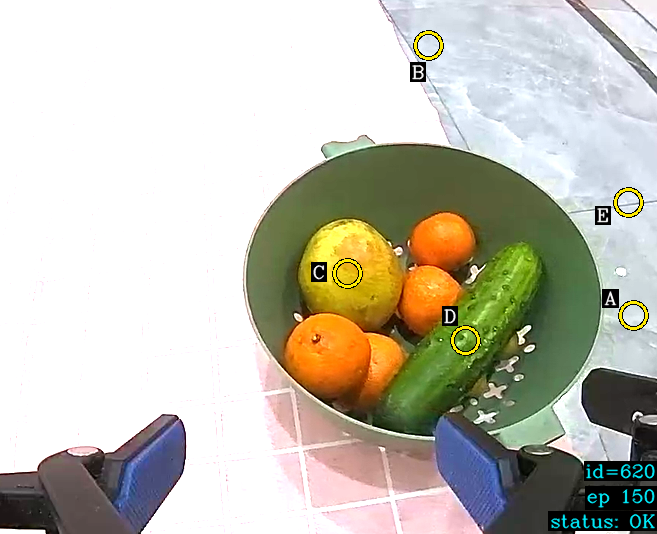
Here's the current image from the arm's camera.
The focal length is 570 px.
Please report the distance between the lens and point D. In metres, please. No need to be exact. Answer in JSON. {"value_m": 0.29}
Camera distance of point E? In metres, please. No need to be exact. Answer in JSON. {"value_m": 1.01}
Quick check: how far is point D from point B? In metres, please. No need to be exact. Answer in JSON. {"value_m": 1.21}
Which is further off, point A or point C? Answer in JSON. {"value": "point A"}
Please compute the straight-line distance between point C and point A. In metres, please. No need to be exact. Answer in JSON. {"value_m": 0.73}
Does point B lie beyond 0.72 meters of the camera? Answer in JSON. {"value": true}
